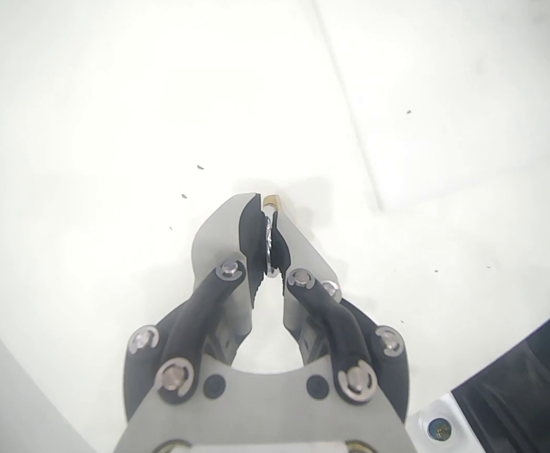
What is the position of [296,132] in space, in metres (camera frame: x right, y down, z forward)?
(0.014, -0.063, 0.163)

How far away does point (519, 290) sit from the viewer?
17.7 cm

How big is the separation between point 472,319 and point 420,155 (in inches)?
4.97

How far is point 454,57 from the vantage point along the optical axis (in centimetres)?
15.5

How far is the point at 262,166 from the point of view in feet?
0.55

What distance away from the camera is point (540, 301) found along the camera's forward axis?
178 millimetres

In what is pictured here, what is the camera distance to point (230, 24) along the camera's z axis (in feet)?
0.51

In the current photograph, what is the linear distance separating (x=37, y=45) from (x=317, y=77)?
20.4cm

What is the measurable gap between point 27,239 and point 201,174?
143mm

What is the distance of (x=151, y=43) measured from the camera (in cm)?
15.7

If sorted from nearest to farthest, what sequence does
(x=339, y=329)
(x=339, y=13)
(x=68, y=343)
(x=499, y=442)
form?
(x=339, y=329) → (x=339, y=13) → (x=68, y=343) → (x=499, y=442)

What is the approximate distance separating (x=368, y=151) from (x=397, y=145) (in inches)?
0.78

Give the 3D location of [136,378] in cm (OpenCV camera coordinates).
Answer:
(-3.7, 4.1, 6.6)

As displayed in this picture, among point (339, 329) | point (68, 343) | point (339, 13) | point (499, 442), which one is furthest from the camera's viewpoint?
point (499, 442)

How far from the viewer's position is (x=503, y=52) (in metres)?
0.15

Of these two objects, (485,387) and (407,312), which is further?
(485,387)

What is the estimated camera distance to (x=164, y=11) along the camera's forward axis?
0.15 m

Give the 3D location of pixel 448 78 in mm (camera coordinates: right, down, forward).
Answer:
(116, -99, 157)

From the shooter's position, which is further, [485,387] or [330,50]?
[485,387]

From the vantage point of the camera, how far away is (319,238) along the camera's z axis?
0.17 m

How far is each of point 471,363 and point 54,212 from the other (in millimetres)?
330

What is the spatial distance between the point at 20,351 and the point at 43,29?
25.0 cm

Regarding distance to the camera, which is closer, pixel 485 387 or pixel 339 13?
pixel 339 13
